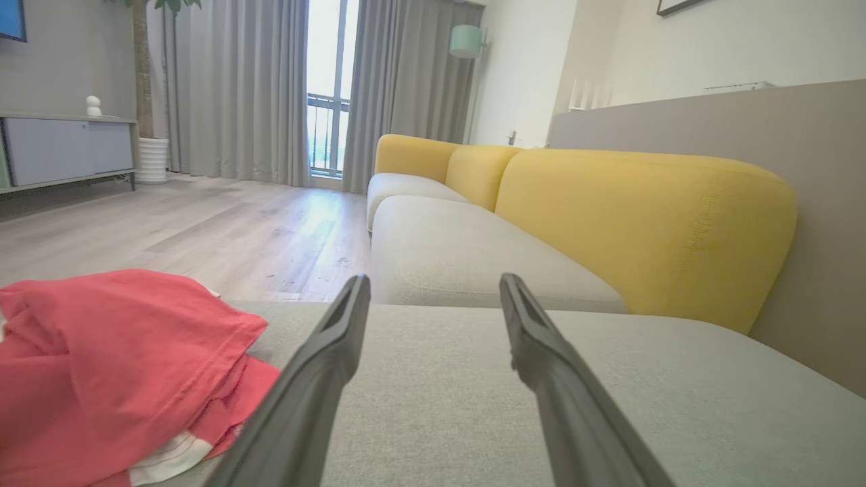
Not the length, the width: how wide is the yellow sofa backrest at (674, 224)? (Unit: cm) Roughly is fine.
Around 40 cm across.

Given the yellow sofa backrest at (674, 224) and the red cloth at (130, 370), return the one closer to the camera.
That would be the red cloth.

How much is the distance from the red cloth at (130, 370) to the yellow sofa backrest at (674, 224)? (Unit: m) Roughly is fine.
roughly 0.90 m

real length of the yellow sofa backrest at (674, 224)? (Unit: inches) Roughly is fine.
I'd put the yellow sofa backrest at (674, 224) at 43 in.

